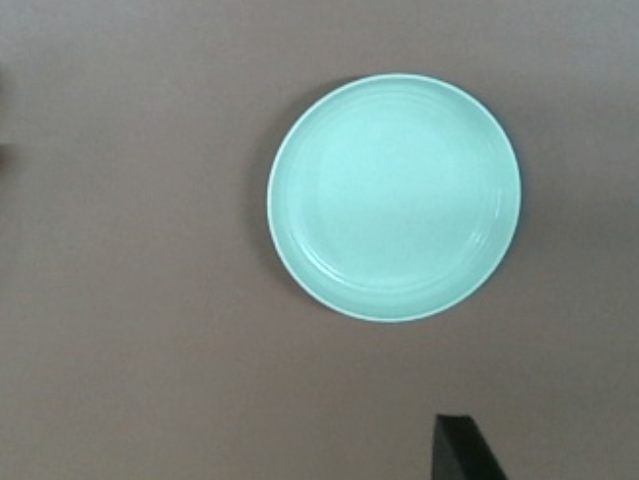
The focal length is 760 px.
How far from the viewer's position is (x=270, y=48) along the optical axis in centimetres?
58.3

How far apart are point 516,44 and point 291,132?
19.1 centimetres

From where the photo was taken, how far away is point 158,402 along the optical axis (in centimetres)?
65.7

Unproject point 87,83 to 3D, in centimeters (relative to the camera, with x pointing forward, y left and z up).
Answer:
(57.7, 18.2, 12.2)

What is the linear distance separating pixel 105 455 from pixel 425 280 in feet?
1.031

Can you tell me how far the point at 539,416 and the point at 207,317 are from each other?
300 millimetres

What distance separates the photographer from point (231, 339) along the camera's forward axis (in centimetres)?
64.7

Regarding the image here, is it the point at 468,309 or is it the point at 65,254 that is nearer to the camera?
the point at 65,254

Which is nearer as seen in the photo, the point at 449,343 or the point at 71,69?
the point at 71,69

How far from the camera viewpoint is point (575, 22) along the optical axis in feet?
1.967

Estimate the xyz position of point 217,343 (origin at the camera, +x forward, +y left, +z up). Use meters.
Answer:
(0.646, 0.087, -0.086)

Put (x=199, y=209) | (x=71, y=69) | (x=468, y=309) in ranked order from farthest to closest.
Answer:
(x=468, y=309), (x=199, y=209), (x=71, y=69)

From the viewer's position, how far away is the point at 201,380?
0.655 metres

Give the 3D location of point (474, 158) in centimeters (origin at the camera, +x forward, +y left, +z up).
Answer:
(61.4, -12.2, 6.6)

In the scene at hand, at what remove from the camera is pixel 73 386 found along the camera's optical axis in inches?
25.46

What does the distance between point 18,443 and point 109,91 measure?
0.317 metres

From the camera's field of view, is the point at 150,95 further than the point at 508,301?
No

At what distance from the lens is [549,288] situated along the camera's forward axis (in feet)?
2.161

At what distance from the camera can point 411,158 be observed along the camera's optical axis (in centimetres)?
61.3

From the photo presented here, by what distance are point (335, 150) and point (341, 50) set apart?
3.11 inches

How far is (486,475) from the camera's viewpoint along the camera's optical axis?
13.1 centimetres

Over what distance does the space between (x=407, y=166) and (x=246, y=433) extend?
0.268 m

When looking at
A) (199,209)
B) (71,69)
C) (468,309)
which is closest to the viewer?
(71,69)
